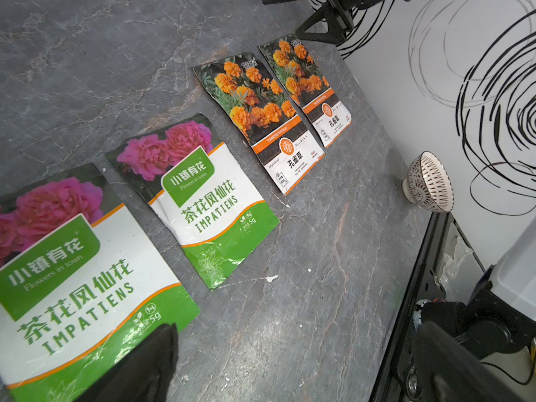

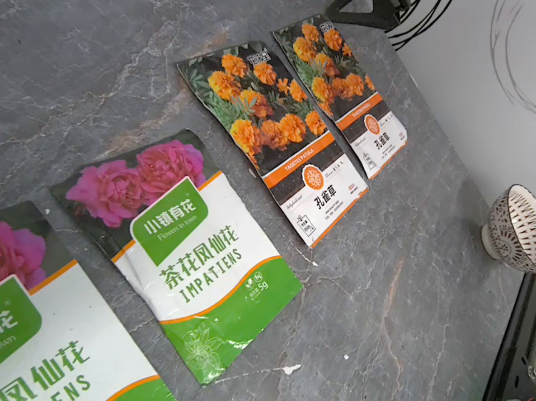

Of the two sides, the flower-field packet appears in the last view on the left.
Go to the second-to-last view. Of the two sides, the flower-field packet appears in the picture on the left.
